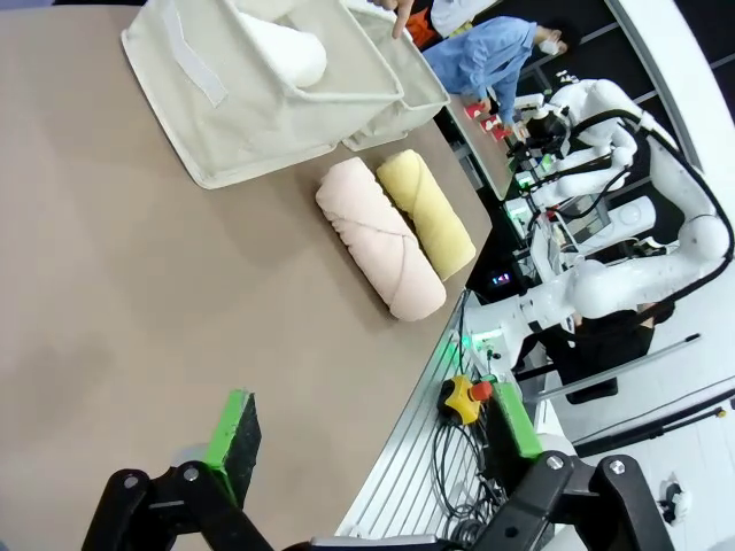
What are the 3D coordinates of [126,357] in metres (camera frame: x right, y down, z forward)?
(-0.169, 0.053, 0.257)

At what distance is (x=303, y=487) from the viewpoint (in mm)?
330

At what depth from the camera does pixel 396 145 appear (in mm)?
790

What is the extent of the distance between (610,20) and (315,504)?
184.66 inches

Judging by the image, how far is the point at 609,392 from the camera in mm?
2241

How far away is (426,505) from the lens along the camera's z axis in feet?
2.194

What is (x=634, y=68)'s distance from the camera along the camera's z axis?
3.170 metres

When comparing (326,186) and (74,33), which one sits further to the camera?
(326,186)

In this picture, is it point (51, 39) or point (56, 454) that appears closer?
point (56, 454)

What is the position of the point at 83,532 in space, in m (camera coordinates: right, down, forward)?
(-0.176, 0.155, 0.180)

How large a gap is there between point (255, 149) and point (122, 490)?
0.327 meters

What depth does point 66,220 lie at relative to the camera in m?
0.249

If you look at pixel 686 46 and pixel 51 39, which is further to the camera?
pixel 686 46

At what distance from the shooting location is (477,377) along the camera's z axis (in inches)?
39.86

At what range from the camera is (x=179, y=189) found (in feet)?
1.135

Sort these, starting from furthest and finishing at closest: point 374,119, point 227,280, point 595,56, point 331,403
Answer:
1. point 595,56
2. point 374,119
3. point 331,403
4. point 227,280

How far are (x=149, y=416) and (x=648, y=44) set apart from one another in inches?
174.10

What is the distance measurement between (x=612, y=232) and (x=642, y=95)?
5.289ft

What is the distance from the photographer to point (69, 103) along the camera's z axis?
10.69 inches

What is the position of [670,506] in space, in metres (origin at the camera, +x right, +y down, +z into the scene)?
(0.988, 0.734, 0.951)

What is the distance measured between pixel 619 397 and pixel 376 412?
258.6 centimetres

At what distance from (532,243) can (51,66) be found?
7.121 ft

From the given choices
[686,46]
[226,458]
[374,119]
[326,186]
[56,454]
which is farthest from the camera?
[686,46]
